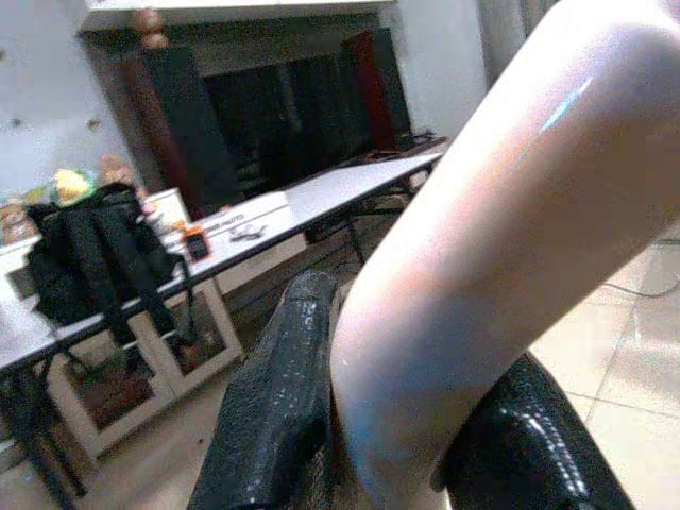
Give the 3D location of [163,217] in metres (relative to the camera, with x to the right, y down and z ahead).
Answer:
(-0.424, -0.077, 1.028)

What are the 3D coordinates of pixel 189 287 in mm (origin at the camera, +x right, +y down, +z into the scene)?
(-354, 88, 1011)

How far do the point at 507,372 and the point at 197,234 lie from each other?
114.7 cm

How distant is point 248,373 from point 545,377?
0.042 meters

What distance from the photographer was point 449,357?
56 mm

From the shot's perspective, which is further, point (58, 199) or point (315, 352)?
point (58, 199)

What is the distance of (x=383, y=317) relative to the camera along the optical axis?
5.9cm

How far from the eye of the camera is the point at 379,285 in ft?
0.200

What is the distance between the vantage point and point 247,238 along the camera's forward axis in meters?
1.224

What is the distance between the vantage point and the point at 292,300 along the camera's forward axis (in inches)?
2.95

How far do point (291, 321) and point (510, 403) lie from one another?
0.034 metres

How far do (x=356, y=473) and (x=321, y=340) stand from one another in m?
0.020

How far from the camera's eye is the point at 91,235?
84.2 cm

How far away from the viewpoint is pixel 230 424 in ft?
0.183

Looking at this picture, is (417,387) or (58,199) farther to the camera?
(58,199)

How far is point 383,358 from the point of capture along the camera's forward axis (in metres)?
0.059

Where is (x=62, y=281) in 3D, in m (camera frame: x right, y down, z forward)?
(-0.583, 0.065, 0.899)

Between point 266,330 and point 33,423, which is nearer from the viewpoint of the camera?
point 266,330

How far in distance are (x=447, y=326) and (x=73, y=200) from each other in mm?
966

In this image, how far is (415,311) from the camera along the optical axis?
0.057 m
